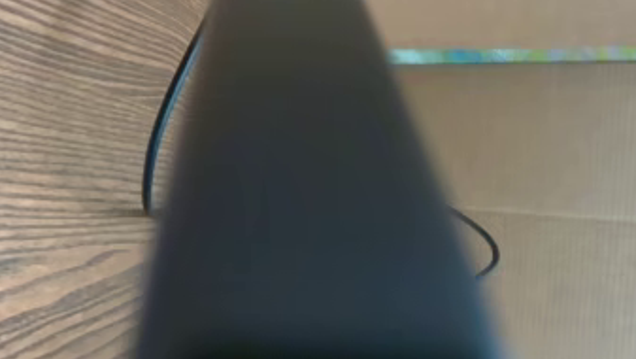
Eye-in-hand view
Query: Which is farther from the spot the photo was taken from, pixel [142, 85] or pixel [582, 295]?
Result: Pixel [582, 295].
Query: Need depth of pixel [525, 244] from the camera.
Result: 89 cm.
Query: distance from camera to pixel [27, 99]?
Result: 24 cm.
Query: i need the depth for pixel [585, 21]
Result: 72 cm.
